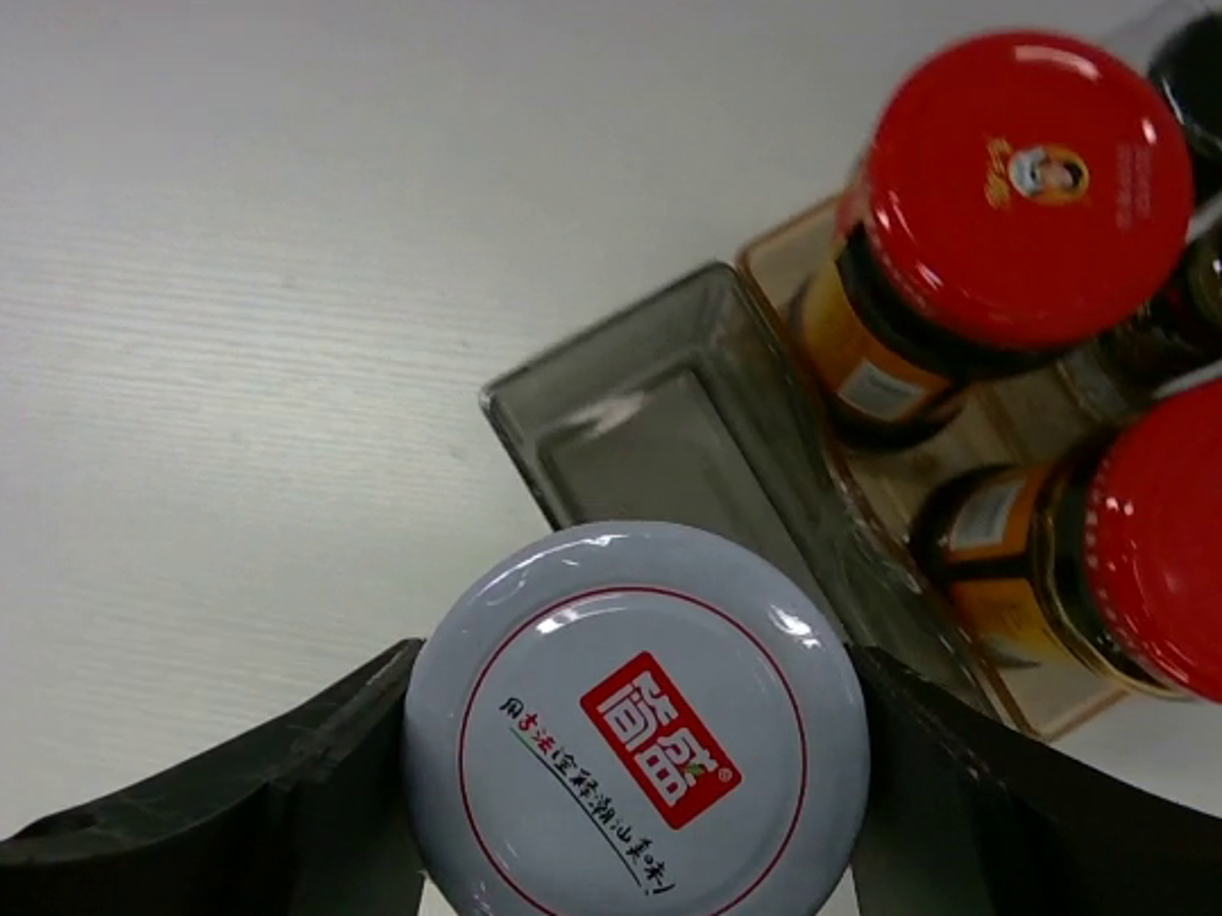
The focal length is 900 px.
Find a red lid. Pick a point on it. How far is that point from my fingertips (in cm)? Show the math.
Where the fingertips would meet: at (636, 663), depth ≈ 14.9 cm
Red lid: at (1030, 177), depth ≈ 17.6 cm
Forward = object depth − fingertip depth = 17.6 − 14.9 = 2.7 cm
Right of the fingertips ≈ 7.8 cm
Down from the fingertips ≈ -9.2 cm
Total distance = √(forward² + right² + down²) = √(2.7² + 7.8² + (-9.2)²) = 12.4 cm
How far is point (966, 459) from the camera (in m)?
0.308
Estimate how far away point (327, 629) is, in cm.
30.0
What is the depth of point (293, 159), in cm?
31.5
